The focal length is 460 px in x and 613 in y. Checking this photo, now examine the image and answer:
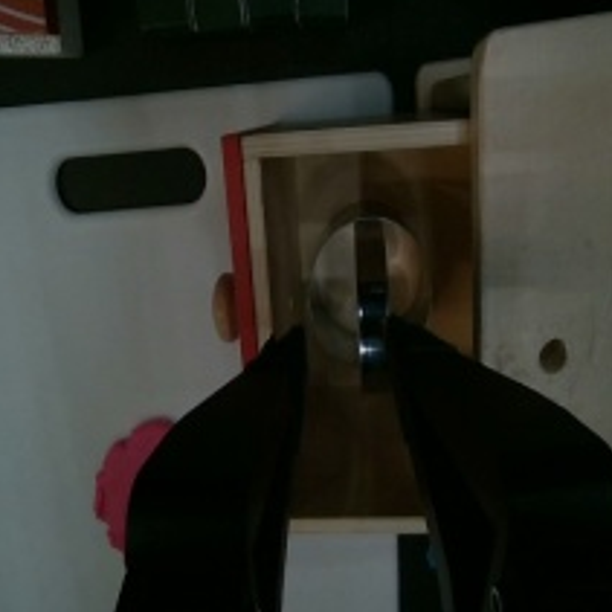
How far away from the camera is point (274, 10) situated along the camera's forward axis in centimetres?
19.1

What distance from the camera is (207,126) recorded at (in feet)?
0.773

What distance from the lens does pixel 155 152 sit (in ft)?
0.787

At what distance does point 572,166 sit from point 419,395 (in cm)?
6.7

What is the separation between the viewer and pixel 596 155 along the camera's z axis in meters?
0.122

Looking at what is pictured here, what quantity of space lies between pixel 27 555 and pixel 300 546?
7.05 inches

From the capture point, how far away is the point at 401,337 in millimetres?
125

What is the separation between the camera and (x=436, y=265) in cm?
22.9

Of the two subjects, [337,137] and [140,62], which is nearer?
[337,137]

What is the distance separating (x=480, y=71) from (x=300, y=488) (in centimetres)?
12.9

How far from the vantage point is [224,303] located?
0.191m

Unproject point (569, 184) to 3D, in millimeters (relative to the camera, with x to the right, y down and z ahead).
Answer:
(74, -26, 124)

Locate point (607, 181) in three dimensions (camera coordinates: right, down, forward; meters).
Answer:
(0.084, -0.026, 0.123)

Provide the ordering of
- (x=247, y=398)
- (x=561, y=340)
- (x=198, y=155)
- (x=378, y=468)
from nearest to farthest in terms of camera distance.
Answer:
(x=247, y=398) → (x=561, y=340) → (x=378, y=468) → (x=198, y=155)

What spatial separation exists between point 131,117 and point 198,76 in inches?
1.54

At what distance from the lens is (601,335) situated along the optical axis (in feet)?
0.437

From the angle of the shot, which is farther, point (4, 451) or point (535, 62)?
point (4, 451)
